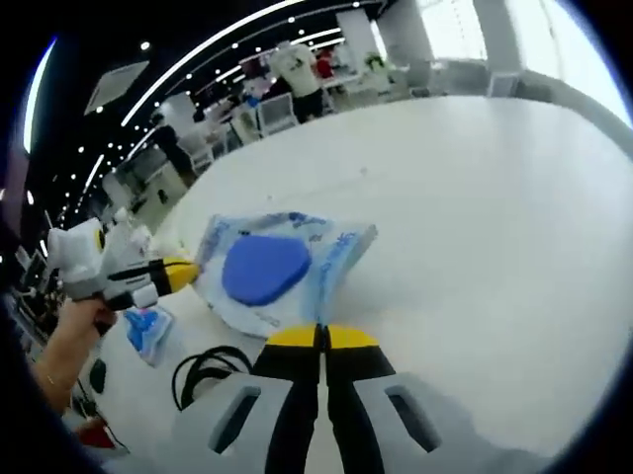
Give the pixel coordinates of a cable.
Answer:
(208,370)

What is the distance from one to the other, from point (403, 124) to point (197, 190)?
76.4 centimetres

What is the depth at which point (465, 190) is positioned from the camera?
258mm

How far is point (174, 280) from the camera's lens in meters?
0.19

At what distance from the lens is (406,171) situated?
0.34m

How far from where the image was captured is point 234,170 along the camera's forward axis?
683mm

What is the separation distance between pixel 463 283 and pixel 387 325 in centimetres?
8.9

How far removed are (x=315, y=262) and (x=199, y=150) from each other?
2.98m

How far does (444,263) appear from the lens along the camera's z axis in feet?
0.65

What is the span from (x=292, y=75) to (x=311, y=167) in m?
2.15

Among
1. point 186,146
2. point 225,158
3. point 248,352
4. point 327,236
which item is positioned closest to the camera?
point 327,236

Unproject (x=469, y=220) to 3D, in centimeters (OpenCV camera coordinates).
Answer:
(19.1, -1.6, 22.0)

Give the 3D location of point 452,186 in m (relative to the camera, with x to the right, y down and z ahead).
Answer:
(0.204, -0.073, 0.273)

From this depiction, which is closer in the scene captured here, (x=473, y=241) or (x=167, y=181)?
(x=473, y=241)

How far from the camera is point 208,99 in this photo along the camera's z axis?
246.1 cm

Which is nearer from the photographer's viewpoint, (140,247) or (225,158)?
(140,247)

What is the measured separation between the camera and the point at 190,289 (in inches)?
11.86

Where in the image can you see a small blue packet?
[148, 331]

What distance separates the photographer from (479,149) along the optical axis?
31.9 cm
